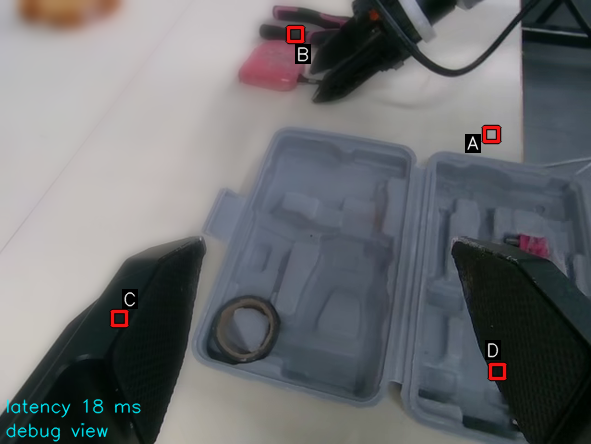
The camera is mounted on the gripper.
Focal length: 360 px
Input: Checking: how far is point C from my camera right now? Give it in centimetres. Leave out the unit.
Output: 6.0
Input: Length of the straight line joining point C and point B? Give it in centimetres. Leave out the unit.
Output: 39.8
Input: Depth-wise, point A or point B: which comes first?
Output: point A
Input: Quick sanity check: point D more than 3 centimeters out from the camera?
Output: yep
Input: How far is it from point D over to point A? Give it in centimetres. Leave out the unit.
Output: 29.3
